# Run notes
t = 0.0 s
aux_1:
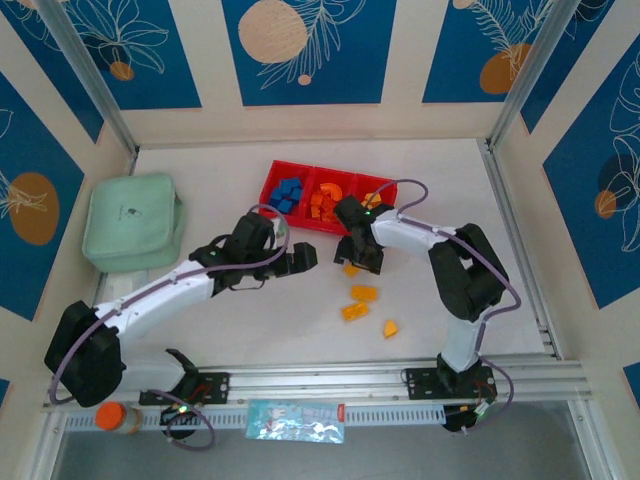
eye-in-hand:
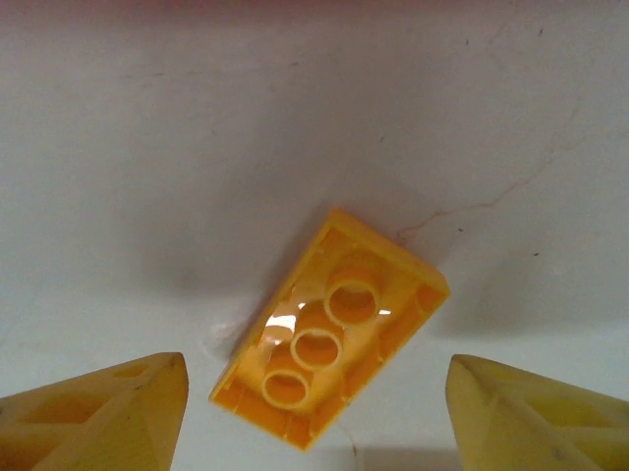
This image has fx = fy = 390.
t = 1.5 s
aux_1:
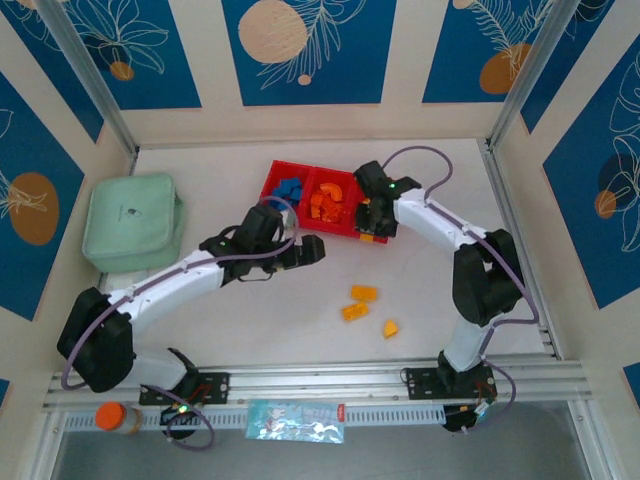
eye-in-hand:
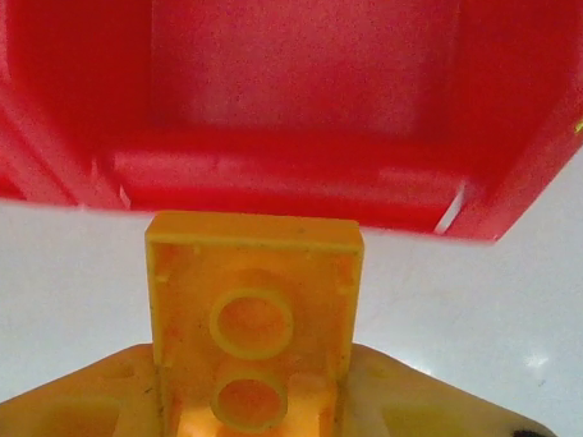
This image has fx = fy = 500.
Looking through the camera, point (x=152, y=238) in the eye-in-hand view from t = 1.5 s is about 7.0 cm away.
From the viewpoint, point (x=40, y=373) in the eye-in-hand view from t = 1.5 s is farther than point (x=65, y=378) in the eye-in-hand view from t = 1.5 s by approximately 12.3 cm.
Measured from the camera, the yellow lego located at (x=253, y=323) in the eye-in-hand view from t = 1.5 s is 7.8 cm away.
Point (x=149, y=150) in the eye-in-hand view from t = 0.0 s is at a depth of 9.4 cm.
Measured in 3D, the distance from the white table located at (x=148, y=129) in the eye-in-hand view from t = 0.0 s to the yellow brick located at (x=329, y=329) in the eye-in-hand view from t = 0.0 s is 6.5 cm.
